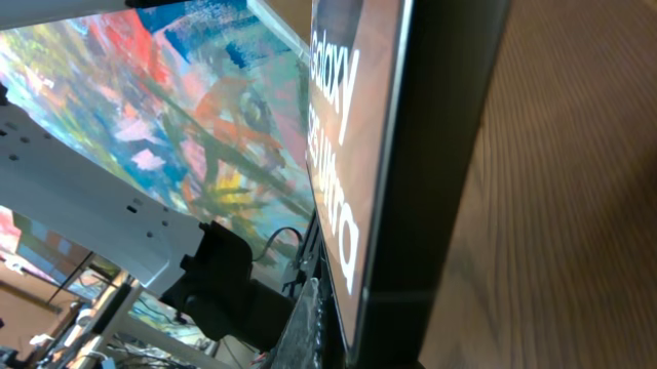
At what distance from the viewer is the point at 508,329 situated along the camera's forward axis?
0.230 metres

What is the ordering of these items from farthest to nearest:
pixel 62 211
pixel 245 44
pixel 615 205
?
pixel 245 44 > pixel 62 211 > pixel 615 205

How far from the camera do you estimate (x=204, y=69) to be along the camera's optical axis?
870 mm

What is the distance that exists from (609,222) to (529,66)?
246mm

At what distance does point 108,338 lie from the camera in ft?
3.696

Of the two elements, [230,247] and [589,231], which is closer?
[589,231]

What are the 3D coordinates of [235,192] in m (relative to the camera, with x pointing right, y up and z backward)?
(-0.330, -0.034, -1.227)

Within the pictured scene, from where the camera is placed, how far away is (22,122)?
0.258 meters

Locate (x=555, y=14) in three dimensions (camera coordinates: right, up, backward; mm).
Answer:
(294, 215, -421)

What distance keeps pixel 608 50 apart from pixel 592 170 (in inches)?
5.96

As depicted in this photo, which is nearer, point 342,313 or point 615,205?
point 342,313

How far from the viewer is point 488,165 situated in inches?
13.53

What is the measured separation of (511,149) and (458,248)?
118mm

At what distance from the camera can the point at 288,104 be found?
875mm

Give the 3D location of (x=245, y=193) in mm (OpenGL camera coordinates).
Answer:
(-289, -38, -1214)

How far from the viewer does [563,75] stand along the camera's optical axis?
345mm

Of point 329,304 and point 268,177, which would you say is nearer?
point 329,304

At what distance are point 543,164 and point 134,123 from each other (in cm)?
116.4

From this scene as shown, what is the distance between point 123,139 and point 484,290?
1.265 m

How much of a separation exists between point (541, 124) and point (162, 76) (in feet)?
3.036

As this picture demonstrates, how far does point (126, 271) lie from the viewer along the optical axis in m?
0.283

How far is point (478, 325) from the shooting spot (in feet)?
0.814

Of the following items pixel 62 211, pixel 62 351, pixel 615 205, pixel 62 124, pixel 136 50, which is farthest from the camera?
pixel 62 351
